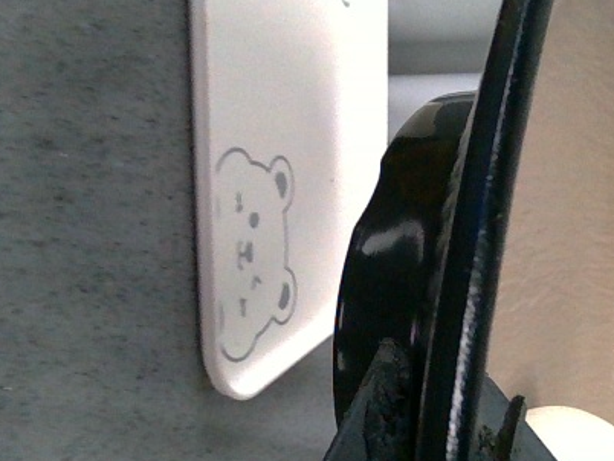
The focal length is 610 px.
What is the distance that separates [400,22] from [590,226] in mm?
414

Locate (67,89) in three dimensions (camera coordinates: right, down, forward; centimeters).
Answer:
(-8.2, -4.9, 21.4)

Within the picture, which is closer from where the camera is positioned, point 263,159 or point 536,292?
point 536,292

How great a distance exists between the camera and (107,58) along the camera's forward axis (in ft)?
0.758

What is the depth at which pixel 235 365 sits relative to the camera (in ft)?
1.042

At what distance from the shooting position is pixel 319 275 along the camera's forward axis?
420 millimetres

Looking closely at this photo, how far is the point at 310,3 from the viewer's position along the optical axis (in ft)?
1.310

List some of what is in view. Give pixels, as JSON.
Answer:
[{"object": "plate", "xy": [587, 153]}]

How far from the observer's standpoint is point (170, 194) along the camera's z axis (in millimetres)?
268

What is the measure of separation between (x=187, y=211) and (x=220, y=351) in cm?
7.0

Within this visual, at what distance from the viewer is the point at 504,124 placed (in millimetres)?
67

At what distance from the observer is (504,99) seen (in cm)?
6.7

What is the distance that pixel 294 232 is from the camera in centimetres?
38.0

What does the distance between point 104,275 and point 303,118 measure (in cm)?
19.1

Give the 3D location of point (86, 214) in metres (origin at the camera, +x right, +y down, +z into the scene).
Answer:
(-0.079, -0.006, 0.224)

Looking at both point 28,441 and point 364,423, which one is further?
point 28,441

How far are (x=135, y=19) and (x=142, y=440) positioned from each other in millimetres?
171
